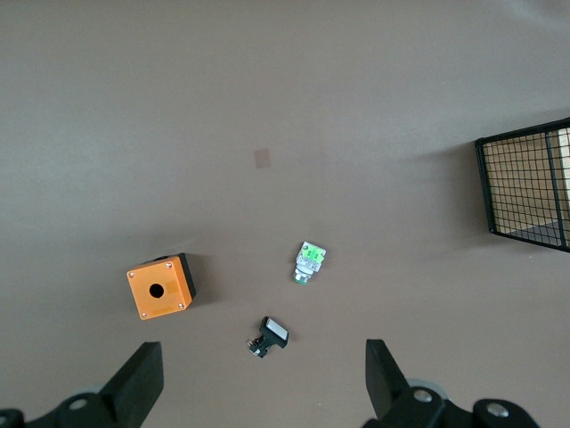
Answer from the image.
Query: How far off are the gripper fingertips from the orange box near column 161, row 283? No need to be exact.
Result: 386 mm.
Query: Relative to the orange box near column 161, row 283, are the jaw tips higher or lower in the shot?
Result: Lower.
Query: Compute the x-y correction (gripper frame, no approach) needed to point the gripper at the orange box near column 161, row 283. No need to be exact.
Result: Left by 176 mm and down by 64 mm.
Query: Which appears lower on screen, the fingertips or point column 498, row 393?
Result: Point column 498, row 393.
